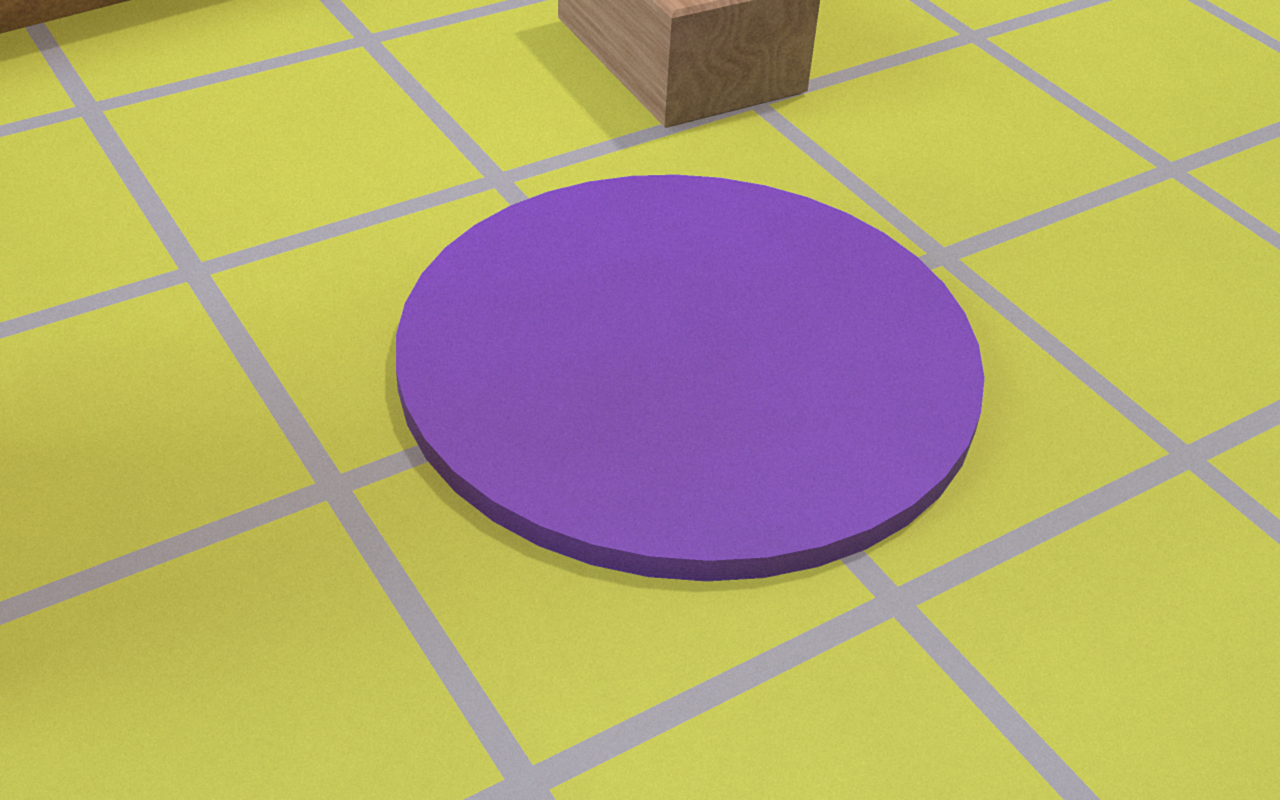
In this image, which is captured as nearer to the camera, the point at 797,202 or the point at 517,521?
the point at 517,521

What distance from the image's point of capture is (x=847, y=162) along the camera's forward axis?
26.5cm

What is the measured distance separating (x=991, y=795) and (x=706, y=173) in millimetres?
126

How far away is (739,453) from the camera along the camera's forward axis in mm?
204

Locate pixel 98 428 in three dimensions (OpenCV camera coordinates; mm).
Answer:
(-74, 4, 207)

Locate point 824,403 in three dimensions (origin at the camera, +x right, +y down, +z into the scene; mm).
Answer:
(26, 0, 212)

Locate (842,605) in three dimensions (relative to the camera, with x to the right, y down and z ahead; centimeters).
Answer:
(2.5, 2.6, 19.0)

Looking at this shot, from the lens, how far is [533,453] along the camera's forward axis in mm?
202

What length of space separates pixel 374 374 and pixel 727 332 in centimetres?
5.2

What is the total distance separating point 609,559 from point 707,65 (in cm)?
10.8

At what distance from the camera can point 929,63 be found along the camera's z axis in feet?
0.96

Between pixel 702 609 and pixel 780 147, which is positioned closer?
pixel 702 609

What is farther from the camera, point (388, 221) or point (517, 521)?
point (388, 221)

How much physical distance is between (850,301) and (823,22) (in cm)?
9.4

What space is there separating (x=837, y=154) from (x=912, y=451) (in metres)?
0.08

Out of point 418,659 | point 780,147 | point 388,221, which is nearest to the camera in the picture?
point 418,659

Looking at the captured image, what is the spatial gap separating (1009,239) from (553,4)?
108 millimetres

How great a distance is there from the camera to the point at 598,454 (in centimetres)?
20.2

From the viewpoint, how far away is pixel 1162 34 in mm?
304

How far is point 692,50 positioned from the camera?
0.26m

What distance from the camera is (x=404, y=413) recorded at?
211mm

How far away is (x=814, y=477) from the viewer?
0.20 m

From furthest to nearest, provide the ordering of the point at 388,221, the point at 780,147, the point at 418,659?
the point at 780,147 > the point at 388,221 > the point at 418,659
